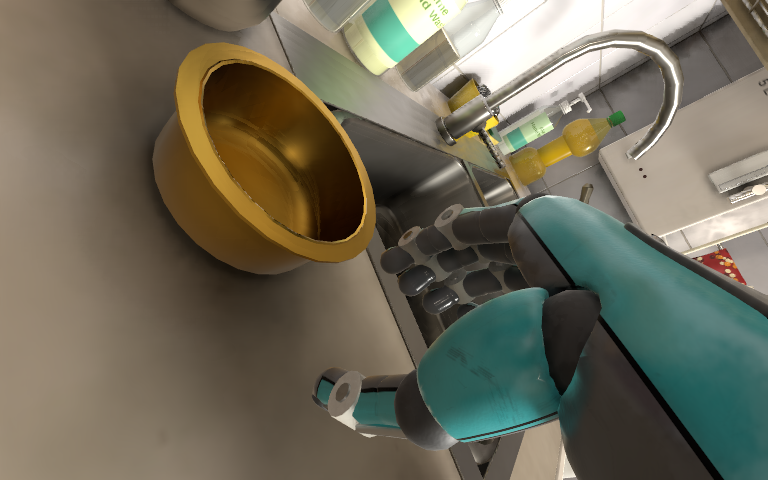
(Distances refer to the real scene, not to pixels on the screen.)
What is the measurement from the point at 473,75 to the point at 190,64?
2.225 feet

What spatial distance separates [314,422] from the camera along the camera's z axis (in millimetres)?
160

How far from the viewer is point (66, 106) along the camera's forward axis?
133 mm

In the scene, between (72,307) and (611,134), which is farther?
(611,134)

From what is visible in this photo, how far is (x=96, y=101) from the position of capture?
0.14m

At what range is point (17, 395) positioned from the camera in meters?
0.09

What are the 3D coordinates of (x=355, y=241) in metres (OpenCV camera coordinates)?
(-0.013, 0.001, 0.165)

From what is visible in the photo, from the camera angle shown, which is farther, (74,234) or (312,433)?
(312,433)

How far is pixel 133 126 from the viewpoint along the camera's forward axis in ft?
0.50

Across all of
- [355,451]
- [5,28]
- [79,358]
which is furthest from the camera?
[355,451]

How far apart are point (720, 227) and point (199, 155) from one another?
1280 mm

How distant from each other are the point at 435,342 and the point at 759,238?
6.615 ft

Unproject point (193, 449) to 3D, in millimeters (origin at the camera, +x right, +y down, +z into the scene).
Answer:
(-62, 68, 119)

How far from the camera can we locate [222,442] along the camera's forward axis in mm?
127

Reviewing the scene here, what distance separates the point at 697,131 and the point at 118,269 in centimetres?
113.9

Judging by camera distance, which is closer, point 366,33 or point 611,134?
point 366,33

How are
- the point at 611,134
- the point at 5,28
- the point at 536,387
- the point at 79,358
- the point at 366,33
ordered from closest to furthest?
1. the point at 536,387
2. the point at 79,358
3. the point at 5,28
4. the point at 366,33
5. the point at 611,134

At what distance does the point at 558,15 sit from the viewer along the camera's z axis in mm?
630

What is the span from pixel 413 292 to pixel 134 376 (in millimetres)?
93

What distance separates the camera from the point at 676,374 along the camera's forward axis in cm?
4.0

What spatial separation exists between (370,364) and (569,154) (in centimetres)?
104.1

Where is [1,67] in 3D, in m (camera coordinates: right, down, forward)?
(-0.127, -0.057, 0.122)

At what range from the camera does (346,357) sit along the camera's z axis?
0.633 ft
